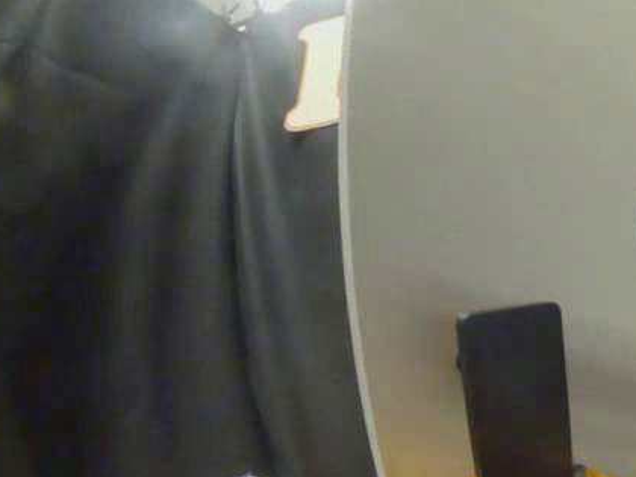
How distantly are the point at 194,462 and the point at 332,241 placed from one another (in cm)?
60.0

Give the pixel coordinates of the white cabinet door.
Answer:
[565,162]

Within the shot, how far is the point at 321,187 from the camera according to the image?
3.291 ft

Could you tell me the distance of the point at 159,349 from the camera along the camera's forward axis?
951mm

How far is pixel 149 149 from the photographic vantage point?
3.192ft

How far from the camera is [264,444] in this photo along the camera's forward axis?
3.540 ft

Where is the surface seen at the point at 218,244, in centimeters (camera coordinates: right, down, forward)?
(-22.7, 1.2, 110.9)

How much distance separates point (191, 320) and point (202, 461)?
330 millimetres

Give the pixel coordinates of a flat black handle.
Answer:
[512,418]

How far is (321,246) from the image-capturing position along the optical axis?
99.5cm

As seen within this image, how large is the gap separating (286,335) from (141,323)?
12.46 inches

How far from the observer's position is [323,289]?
99.0 cm

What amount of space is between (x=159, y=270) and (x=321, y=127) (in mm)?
459

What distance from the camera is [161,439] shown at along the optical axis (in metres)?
0.895

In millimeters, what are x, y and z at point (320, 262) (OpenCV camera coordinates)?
(4, 54, 996)

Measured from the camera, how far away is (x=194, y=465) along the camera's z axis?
930 millimetres
